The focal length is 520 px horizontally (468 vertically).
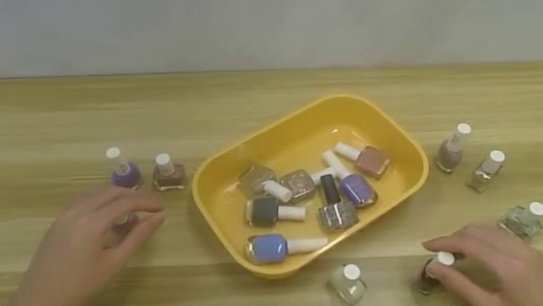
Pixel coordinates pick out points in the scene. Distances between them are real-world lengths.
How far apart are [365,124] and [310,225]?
0.496 feet

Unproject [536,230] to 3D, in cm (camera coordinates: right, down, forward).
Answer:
(28.3, 9.0, 57.1)

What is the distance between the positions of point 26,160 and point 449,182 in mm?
508

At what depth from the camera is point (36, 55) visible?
68.7 centimetres

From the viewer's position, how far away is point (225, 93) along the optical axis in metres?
0.703

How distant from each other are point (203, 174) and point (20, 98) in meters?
0.297

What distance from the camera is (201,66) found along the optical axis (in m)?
0.720

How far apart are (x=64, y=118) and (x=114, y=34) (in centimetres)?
13.5

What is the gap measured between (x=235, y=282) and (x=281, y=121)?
0.677 feet

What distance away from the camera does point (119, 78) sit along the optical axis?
2.386ft

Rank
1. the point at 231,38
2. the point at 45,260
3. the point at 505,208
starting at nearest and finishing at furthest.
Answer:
the point at 45,260
the point at 505,208
the point at 231,38

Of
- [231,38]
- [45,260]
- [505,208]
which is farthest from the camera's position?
[231,38]

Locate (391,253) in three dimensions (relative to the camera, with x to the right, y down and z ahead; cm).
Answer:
(13.0, 11.8, 58.5)

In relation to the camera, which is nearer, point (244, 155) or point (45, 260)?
point (45, 260)

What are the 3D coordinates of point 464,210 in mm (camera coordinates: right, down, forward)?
(223, 72, 613)

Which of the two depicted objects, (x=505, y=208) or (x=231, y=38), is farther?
(x=231, y=38)

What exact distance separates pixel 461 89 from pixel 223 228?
1.252 feet

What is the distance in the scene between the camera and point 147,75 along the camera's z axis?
2.397 ft

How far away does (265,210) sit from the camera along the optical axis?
59.8 cm

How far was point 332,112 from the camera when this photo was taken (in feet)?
2.087

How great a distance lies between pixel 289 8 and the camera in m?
0.644

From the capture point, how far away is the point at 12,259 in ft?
1.894
